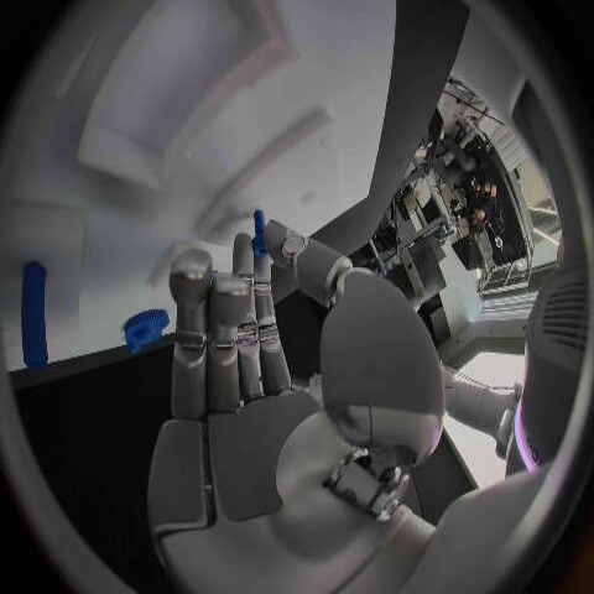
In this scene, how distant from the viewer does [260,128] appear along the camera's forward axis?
69mm

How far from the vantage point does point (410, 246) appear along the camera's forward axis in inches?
43.40

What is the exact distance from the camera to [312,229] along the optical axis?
22.5cm

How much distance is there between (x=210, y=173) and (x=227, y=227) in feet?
0.152

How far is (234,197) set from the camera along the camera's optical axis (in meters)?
0.099

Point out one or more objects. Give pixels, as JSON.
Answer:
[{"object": "small blue peg", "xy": [258, 234]}]

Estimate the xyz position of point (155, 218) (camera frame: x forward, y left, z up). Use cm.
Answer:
(7.7, 8.4, 3.8)

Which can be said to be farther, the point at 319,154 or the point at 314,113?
the point at 319,154

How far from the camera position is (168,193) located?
0.233ft

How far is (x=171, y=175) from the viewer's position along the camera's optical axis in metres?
0.063

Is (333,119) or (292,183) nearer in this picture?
(333,119)

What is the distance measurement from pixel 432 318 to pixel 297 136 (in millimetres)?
4197

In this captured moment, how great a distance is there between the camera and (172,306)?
189 mm

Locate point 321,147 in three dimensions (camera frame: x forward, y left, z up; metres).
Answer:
(0.098, -0.020, 0.083)

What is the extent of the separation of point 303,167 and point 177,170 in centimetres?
8.4

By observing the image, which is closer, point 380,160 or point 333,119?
point 333,119

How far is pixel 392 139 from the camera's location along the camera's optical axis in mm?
122

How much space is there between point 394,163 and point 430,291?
129.8 centimetres
